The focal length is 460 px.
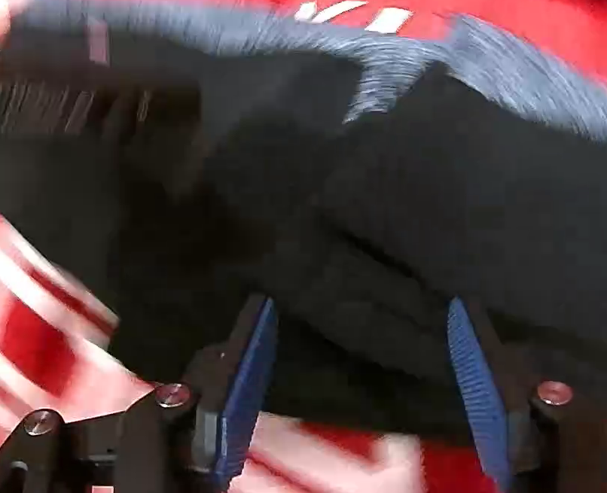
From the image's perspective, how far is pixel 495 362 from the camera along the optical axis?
0.088 metres

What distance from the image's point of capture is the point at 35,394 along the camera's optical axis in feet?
0.819

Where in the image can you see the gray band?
(561, 82)

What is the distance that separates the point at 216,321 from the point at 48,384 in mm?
133

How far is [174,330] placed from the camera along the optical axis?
0.721 feet

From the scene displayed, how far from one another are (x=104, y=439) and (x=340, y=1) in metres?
0.318

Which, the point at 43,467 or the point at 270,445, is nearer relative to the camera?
the point at 43,467

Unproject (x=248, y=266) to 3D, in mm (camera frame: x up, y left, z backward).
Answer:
(-10, 25, -215)

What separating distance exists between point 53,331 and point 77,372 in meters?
0.033

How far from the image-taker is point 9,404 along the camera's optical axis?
25.4 cm

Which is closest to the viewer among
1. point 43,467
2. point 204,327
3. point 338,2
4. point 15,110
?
point 43,467

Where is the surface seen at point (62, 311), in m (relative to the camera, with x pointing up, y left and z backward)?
(-0.043, 0.149, -0.257)

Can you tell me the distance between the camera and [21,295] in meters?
0.268

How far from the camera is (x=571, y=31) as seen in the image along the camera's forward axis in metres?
0.249

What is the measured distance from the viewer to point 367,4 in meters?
0.295

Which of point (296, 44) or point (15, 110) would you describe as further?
point (296, 44)

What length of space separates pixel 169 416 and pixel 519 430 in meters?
0.062

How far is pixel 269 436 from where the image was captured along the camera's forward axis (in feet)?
0.650

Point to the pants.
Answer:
(523, 218)
